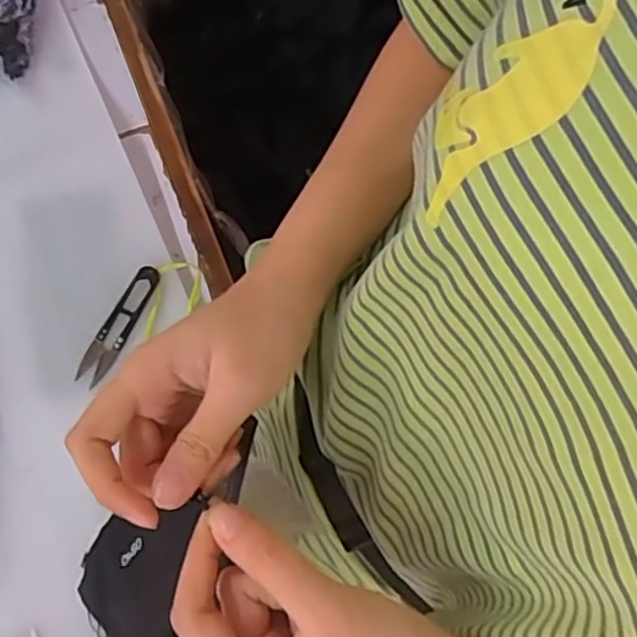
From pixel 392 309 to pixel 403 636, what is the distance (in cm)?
11.9

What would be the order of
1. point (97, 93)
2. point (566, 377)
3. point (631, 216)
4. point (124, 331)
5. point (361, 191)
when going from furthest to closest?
1. point (97, 93)
2. point (124, 331)
3. point (361, 191)
4. point (566, 377)
5. point (631, 216)

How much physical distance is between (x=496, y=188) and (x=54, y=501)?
41.4cm

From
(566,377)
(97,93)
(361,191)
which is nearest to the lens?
(566,377)

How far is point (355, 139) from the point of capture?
1.175 ft

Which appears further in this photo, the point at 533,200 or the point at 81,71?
the point at 81,71

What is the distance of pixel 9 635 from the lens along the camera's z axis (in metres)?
0.47

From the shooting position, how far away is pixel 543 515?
243 millimetres

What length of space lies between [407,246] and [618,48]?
0.09 m

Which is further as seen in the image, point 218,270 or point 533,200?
point 218,270

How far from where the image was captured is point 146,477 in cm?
27.9

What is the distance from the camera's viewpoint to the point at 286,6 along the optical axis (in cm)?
88.0

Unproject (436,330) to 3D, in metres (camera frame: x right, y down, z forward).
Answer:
(0.042, 0.004, 0.266)

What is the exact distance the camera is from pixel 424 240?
24.7 centimetres

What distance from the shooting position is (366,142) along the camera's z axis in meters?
0.36

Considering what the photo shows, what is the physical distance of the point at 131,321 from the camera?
0.52 m

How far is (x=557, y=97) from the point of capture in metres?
0.21

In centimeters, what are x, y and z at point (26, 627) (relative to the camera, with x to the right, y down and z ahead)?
(-20.8, 22.0, 47.1)

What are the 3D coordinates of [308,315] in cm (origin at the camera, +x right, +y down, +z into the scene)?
(-0.6, -0.2, 30.2)

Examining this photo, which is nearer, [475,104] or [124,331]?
[475,104]

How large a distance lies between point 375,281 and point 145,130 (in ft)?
1.25

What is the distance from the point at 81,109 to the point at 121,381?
0.38 metres

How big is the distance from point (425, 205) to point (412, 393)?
3.45 inches
